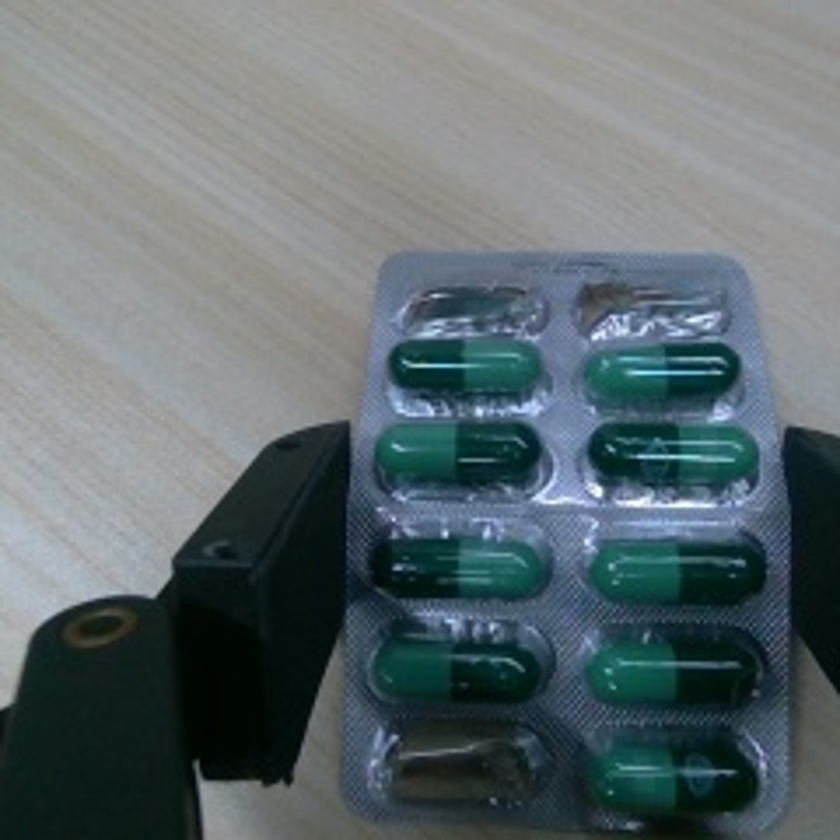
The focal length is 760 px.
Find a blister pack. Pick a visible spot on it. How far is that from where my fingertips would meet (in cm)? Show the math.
Where the fingertips would meet: at (548, 478), depth ≈ 11.2 cm
Blister pack: at (568, 558), depth ≈ 8.4 cm
Ahead = object depth − fingertip depth = 8.4 − 11.2 = -2.8 cm
Right of the fingertips ≈ 0.0 cm
Down from the fingertips ≈ 0.7 cm
Total distance = √(ahead² + right² + down²) = √((-2.8)² + 0.0² + 0.7²) = 2.9 cm
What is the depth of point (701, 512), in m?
0.085
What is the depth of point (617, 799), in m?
0.077
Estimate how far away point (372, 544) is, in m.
0.085
